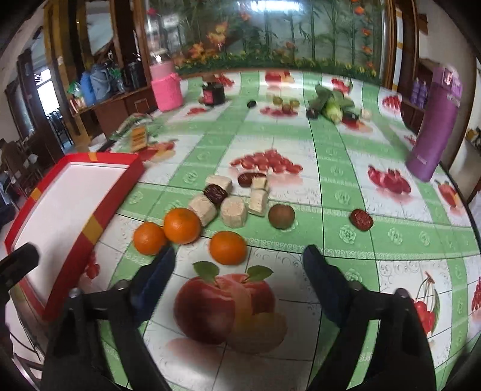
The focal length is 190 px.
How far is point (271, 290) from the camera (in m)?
0.133
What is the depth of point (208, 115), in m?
0.391
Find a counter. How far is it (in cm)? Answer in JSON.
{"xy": [331, 168], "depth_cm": 23.2}
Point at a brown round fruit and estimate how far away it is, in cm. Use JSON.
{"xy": [280, 216], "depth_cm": 16.4}
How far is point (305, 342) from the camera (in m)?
0.100
